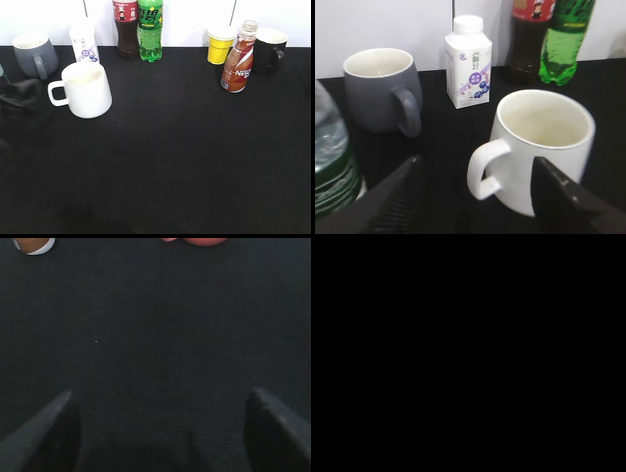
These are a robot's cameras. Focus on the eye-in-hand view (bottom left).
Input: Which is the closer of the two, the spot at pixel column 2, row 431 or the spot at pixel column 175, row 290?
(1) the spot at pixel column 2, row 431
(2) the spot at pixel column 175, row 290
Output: 1
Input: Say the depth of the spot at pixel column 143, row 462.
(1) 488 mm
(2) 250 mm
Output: 2
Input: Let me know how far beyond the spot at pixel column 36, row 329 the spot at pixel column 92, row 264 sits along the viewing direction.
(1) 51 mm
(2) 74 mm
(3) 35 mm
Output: 1
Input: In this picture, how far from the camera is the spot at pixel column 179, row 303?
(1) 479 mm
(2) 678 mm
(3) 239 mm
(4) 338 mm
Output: 4
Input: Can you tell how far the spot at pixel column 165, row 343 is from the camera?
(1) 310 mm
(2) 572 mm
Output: 1
